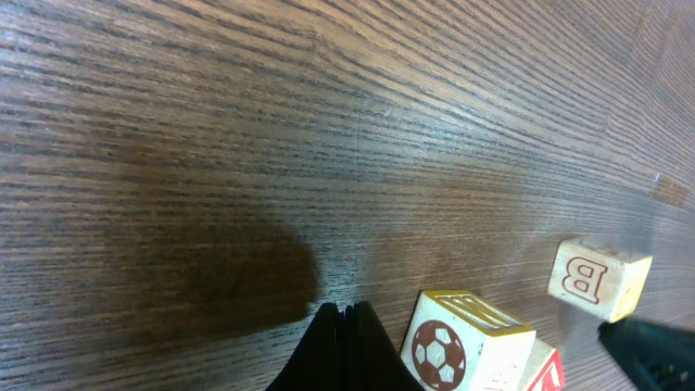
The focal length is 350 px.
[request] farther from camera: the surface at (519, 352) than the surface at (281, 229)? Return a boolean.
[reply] true
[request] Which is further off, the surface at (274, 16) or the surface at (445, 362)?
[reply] the surface at (445, 362)
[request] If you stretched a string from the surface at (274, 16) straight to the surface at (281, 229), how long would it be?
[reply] 5 cm
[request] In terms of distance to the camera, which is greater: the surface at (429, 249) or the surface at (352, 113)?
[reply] the surface at (429, 249)
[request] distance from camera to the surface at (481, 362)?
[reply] 10 cm
